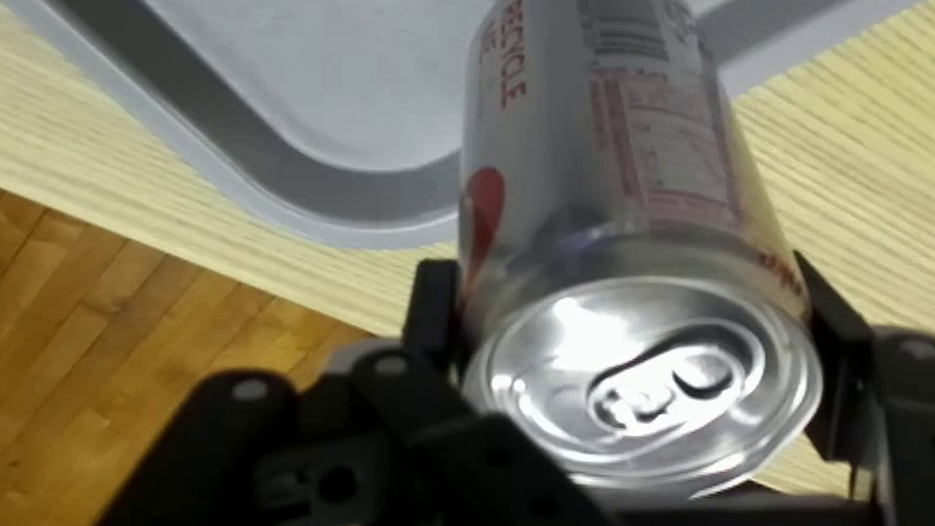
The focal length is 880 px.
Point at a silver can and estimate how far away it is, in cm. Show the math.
Location: (599, 124)
Opposite edges: (459, 303), (759, 179)
Apparent span = √((759 - 459)² + (303 - 179)²) = 325 px
True span ≈ 5.5 cm
Depth = focal length × true span / apparent span = 880 × 5.5 / 325 = 14.9 cm
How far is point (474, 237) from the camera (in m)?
0.151
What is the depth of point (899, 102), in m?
0.269
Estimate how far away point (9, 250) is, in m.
1.286
